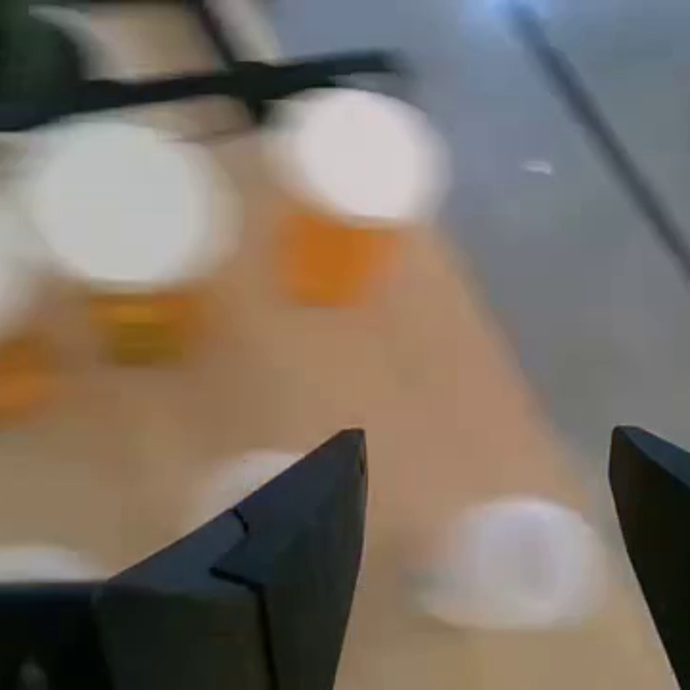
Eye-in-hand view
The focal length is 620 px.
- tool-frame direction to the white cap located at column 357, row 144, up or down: up
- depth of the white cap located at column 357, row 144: 18 centimetres
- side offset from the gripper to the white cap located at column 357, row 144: left 3 centimetres
